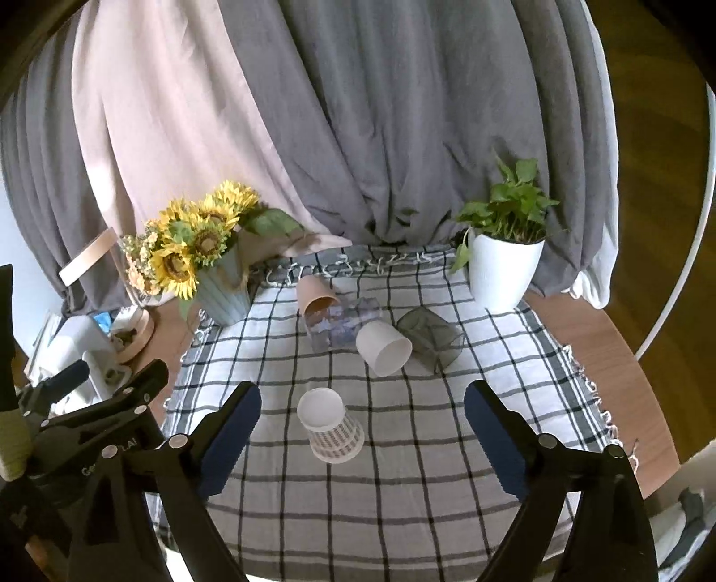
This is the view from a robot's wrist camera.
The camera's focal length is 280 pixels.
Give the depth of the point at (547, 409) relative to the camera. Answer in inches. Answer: Maybe 12.4 inches.
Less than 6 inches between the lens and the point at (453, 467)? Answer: No
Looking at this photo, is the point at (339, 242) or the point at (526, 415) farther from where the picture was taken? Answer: The more distant is the point at (339, 242).
